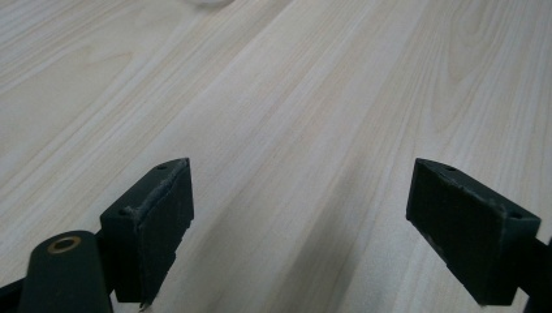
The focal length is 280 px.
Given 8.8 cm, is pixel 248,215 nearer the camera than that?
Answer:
No.
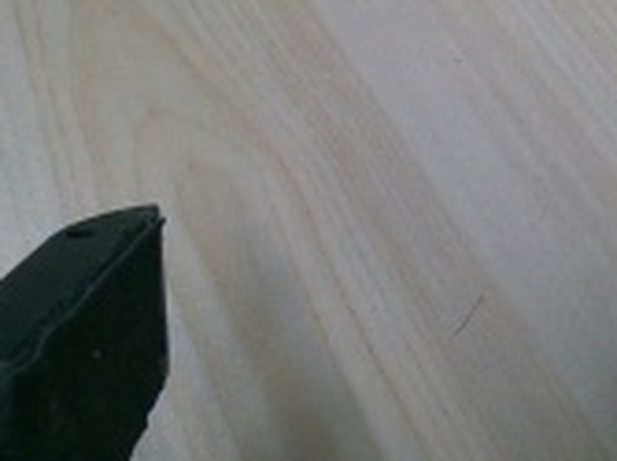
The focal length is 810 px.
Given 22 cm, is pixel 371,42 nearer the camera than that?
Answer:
Yes.
